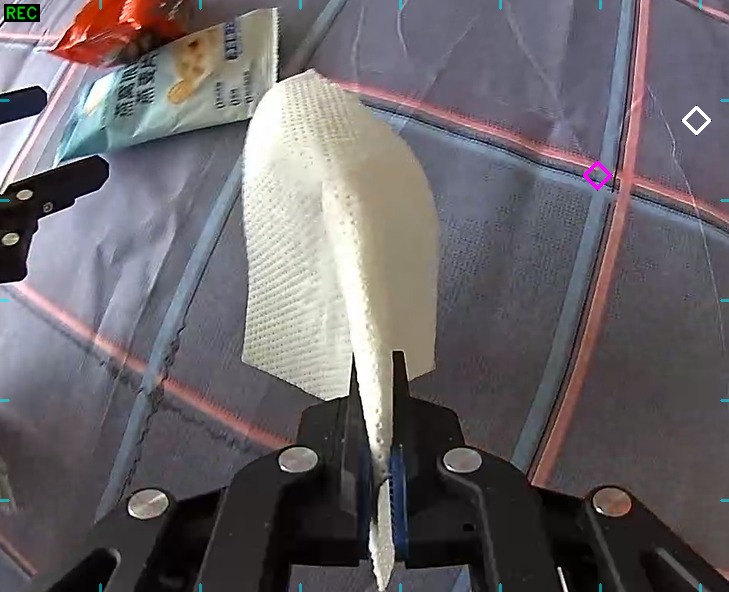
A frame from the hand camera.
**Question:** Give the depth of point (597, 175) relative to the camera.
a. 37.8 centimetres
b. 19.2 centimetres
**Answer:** b

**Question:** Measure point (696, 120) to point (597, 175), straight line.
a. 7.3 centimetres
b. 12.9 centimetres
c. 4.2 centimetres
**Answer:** a

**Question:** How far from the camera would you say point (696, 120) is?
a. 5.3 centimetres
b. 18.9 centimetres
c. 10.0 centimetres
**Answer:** b

